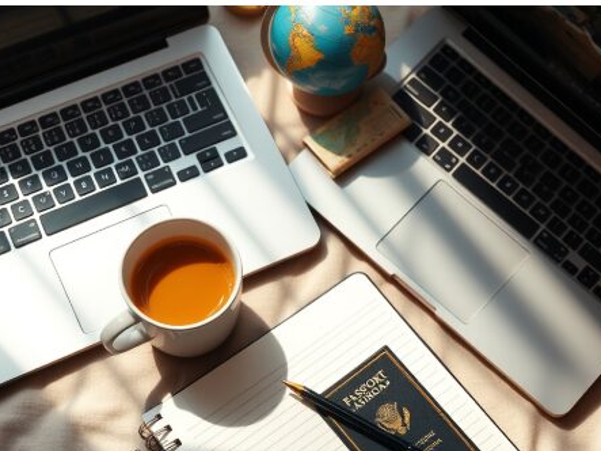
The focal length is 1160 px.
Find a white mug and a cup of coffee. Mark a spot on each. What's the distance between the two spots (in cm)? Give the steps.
White mug: at (163, 332), depth ≈ 82.5 cm
Cup of coffee: at (177, 290), depth ≈ 85.4 cm
Difference in the image plane ≈ 3.0 cm
Depth difference = 85.4 - 82.5 = 2.9 cm
Distance = √(difference in the image plane² + depth difference²) = √(3.0² + 2.9²) = 4.2 cm
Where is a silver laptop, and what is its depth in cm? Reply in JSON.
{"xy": [535, 182], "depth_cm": 93.0}
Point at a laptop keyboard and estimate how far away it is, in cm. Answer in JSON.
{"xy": [98, 156], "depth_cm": 91.7}
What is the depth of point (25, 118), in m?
0.924
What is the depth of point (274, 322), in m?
0.915
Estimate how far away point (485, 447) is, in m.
0.872
